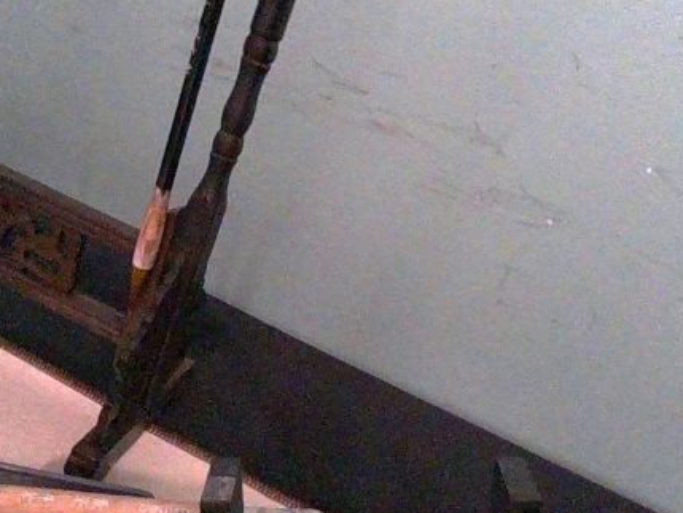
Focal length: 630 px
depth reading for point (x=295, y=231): 44cm
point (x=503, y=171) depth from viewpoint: 40cm
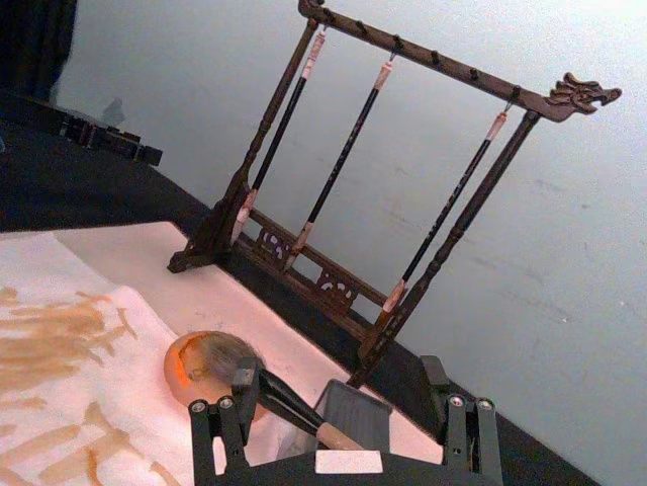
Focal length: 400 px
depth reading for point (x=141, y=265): 47cm
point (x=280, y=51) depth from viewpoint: 64cm
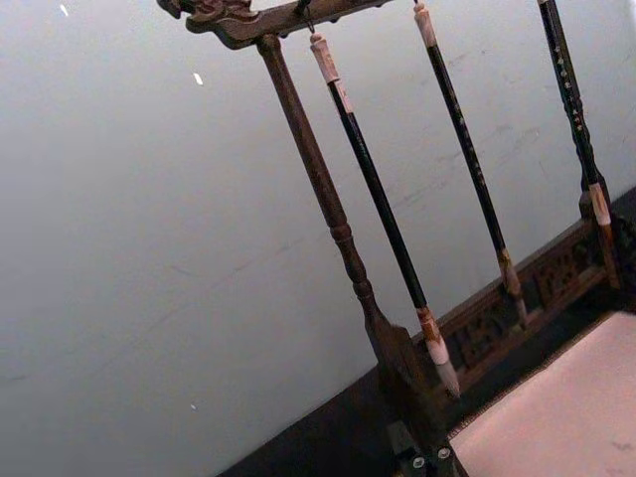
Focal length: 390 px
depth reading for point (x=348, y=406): 33cm
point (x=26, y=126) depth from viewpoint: 30cm
